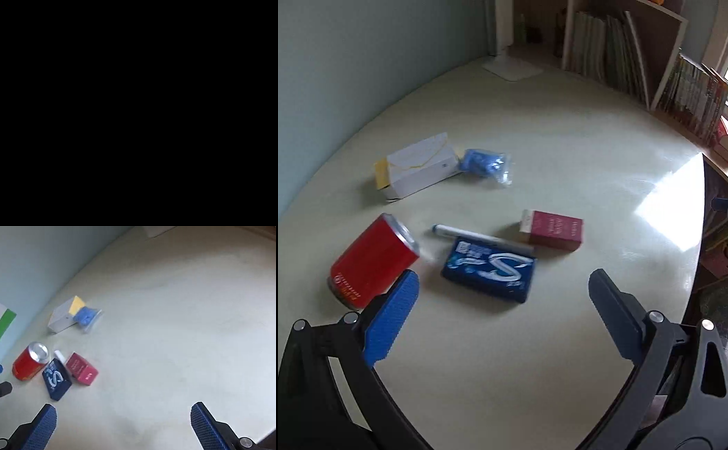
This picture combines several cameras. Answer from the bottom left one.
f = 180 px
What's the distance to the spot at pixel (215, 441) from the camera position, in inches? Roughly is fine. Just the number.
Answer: 3
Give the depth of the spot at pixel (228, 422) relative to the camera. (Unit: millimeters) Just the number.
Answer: 157
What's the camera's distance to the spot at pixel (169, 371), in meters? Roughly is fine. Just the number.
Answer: 0.23
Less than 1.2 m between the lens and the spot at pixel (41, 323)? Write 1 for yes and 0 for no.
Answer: 1
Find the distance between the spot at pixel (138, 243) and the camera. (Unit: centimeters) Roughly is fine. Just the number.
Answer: 48
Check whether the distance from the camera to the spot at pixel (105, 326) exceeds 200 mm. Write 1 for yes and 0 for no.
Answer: 1
